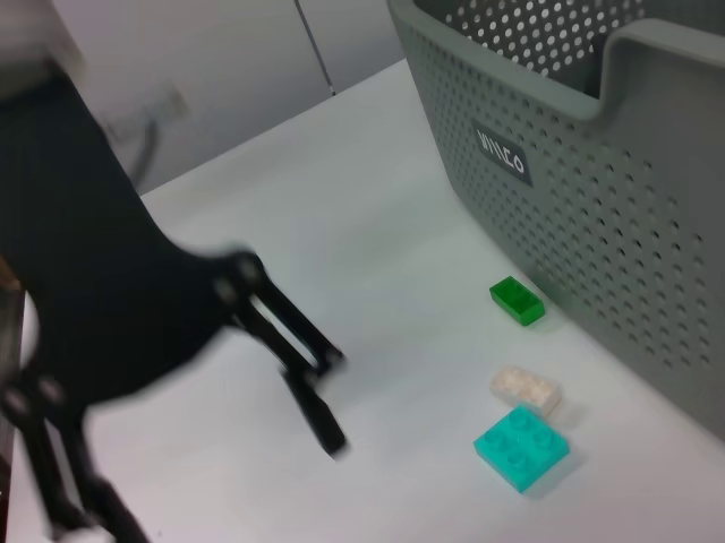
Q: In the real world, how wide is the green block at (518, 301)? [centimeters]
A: 1.8 centimeters
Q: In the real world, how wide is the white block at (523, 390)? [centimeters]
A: 1.6 centimeters
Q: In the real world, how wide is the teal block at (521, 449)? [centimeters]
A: 3.2 centimeters
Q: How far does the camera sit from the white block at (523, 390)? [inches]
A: 13.6 inches
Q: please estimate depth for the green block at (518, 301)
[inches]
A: 15.2 inches
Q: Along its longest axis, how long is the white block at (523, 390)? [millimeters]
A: 34 millimeters
